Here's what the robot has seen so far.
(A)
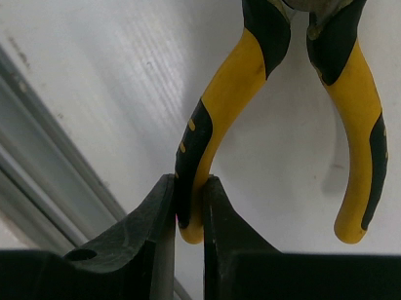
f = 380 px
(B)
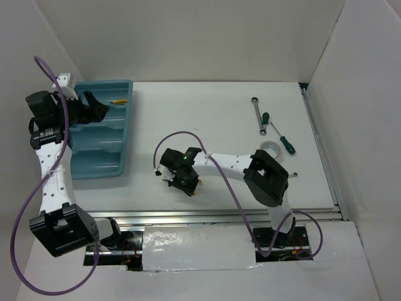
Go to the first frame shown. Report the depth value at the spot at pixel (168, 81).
5.8 inches
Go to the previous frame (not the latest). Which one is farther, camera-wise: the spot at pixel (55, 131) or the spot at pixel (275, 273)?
The spot at pixel (55, 131)
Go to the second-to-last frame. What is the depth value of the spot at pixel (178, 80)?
5.8 inches
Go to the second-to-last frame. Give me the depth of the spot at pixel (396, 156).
6.4 inches
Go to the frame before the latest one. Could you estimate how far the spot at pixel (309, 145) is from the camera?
6.4 inches
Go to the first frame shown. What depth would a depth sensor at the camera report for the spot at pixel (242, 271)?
1.5 inches
